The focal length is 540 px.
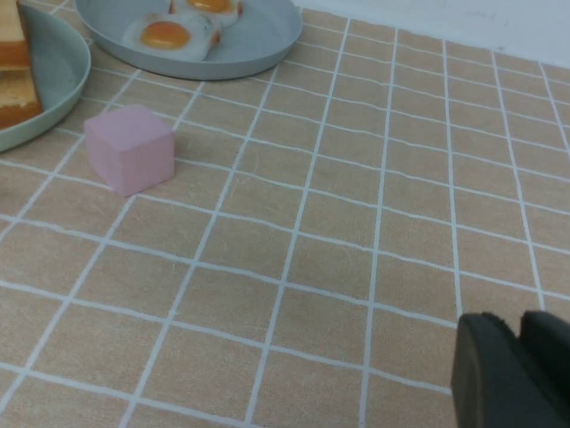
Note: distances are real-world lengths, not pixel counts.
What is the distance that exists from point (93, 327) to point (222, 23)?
32.1cm

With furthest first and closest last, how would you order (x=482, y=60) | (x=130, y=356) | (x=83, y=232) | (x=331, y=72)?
(x=482, y=60), (x=331, y=72), (x=83, y=232), (x=130, y=356)

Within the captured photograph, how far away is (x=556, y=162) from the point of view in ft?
1.338

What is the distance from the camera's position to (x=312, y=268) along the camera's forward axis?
293 mm

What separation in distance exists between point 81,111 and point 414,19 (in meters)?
0.342

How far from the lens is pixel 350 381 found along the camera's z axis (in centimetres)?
24.6

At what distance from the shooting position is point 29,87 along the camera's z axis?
0.335 meters

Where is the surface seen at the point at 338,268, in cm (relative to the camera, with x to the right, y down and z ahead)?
(3.0, 3.0, 29.6)

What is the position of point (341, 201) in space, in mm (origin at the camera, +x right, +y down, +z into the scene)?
(35, -8, 337)

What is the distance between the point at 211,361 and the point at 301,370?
4.2 centimetres

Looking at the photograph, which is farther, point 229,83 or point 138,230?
point 229,83

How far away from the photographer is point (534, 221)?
0.352 metres

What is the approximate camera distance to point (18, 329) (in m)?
0.241

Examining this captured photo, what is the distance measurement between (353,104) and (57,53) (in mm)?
223

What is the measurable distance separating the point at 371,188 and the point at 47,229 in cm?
19.5

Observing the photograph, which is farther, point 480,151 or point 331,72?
point 331,72

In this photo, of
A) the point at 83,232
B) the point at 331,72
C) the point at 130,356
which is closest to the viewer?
the point at 130,356

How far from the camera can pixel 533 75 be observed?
51.2cm

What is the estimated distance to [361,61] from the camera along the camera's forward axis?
48.1 cm

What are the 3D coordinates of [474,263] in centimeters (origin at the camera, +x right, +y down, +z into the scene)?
(11.2, 2.9, 31.5)

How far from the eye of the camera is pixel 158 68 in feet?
1.330

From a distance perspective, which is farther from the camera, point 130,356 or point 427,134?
point 427,134

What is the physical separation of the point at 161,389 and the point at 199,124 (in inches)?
7.83
